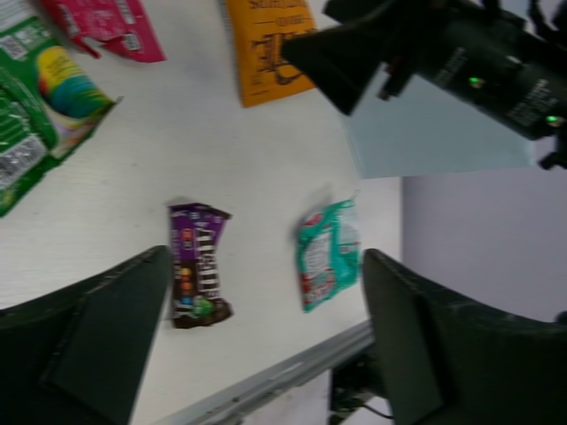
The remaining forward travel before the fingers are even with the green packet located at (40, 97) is 115 millimeters.
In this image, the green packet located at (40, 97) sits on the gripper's left.
